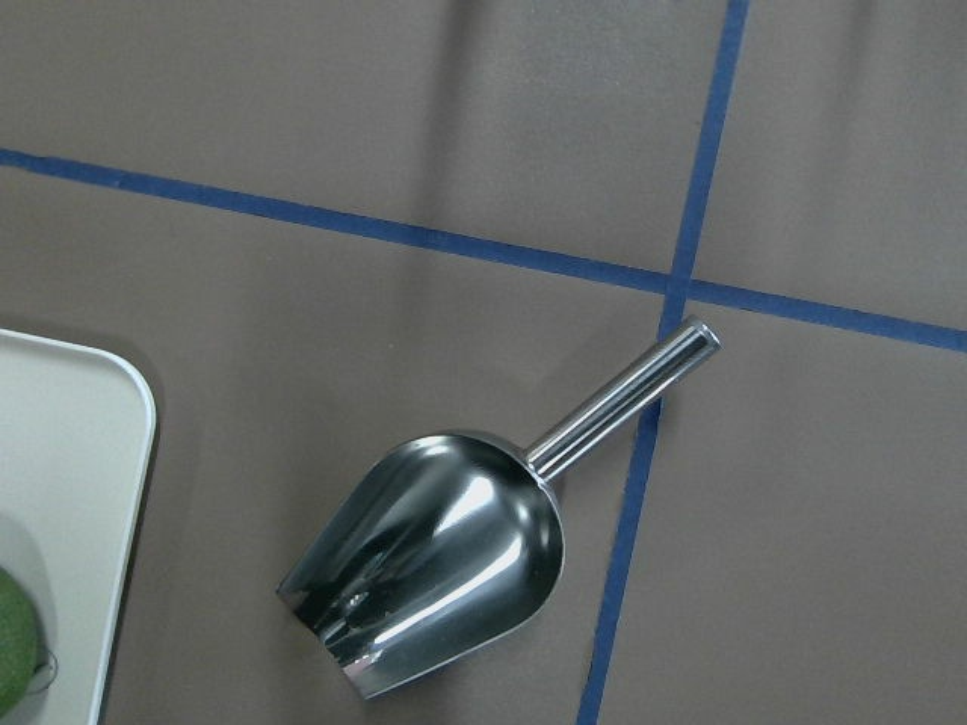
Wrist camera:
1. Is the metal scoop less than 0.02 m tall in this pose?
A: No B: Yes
A
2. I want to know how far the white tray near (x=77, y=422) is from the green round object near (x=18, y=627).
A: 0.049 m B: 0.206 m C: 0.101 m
C
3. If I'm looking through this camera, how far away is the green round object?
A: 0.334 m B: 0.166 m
A
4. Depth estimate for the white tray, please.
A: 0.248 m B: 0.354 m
B
